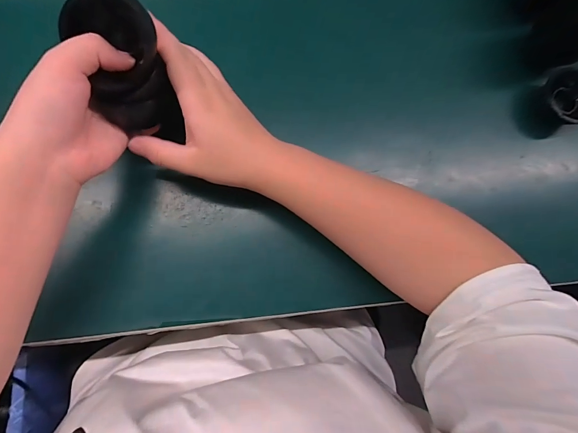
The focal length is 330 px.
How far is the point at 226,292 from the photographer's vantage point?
1.021 feet

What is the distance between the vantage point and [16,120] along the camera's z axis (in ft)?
0.630

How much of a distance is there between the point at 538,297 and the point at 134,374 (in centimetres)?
33.6

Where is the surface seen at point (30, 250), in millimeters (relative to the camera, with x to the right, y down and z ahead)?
(-177, 24, 216)

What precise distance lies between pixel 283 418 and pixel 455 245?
0.585 feet

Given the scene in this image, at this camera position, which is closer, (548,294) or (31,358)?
(548,294)

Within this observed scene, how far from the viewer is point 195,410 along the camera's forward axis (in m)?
0.231

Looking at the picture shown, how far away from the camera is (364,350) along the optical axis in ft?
1.471

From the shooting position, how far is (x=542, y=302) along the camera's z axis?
24.4cm

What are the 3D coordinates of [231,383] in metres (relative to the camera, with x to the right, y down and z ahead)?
(-0.046, 0.131, 0.260)

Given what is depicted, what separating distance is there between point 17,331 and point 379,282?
289mm

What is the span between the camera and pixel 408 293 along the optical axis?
295mm

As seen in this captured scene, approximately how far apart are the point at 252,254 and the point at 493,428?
0.683 ft

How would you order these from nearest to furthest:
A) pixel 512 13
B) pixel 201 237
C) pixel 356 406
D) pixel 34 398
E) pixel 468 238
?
1. pixel 356 406
2. pixel 468 238
3. pixel 201 237
4. pixel 512 13
5. pixel 34 398

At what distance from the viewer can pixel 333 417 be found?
21.3 cm

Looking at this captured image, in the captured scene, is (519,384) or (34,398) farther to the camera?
(34,398)

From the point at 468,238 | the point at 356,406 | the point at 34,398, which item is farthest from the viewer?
the point at 34,398

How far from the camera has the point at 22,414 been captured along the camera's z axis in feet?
1.340

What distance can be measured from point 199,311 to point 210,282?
0.028 metres

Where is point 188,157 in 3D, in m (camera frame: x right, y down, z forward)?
(-0.079, -0.046, 0.256)

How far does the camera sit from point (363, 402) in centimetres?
23.1

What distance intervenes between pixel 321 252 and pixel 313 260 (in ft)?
0.033

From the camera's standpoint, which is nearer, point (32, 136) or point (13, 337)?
point (32, 136)
